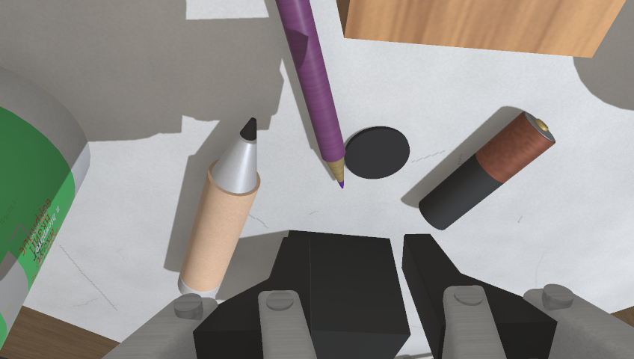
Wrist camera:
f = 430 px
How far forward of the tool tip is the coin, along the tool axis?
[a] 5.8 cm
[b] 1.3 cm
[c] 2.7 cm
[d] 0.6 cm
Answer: a
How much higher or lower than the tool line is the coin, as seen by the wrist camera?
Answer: Up: 0.3 cm.
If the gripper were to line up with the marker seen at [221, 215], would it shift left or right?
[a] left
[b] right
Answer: a
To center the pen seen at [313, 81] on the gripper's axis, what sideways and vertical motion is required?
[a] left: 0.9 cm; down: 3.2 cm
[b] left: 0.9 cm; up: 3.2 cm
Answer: b
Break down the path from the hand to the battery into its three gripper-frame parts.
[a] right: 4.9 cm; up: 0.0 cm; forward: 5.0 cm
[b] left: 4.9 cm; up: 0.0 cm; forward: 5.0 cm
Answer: a
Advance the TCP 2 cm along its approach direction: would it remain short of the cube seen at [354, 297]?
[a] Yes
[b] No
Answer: a
